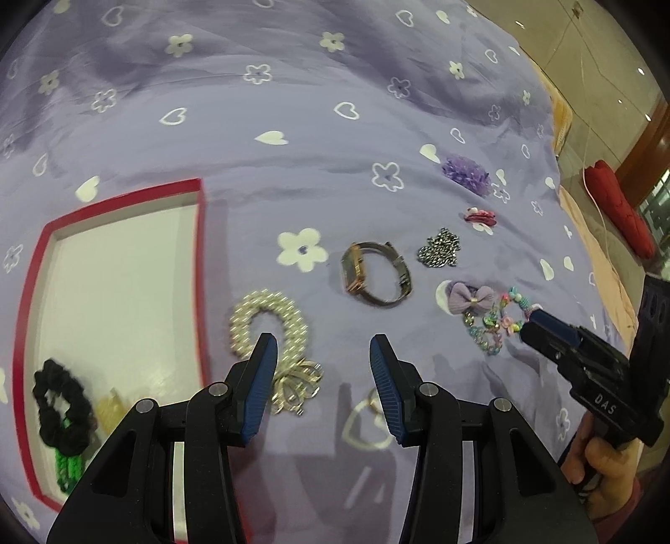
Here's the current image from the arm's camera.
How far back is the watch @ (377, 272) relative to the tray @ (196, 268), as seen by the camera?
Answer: 5.9 cm
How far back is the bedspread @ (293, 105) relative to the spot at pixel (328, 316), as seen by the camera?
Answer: 10.6 cm
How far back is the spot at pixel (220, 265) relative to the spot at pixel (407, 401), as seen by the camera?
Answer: 12.5 cm
